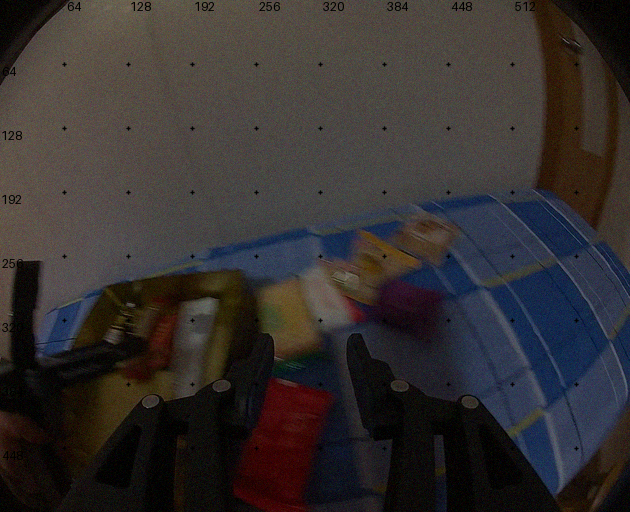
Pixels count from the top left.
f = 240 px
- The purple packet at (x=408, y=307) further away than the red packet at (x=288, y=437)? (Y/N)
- Y
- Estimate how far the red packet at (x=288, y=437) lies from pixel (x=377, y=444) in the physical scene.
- Around 6.5 cm, point to point.
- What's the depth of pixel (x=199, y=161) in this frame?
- Close to 31.2 cm.
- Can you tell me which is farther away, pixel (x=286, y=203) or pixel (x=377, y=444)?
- That would be pixel (x=286, y=203).
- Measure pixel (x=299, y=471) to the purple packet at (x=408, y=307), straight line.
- Estimated: 15.6 cm.
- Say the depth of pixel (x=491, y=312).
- Its depth is about 18.6 cm.
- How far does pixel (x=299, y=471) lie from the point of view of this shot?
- Estimated at 12.2 cm.
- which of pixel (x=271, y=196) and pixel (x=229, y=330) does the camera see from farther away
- Pixel (x=271, y=196) is further away.
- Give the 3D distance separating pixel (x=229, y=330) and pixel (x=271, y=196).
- Roughly 24.6 cm.
